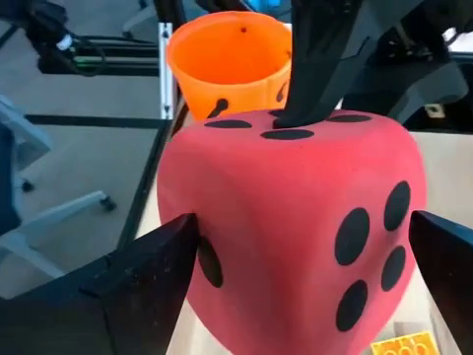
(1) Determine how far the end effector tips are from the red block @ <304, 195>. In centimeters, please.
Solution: Around 3.2 centimeters, I'd say.
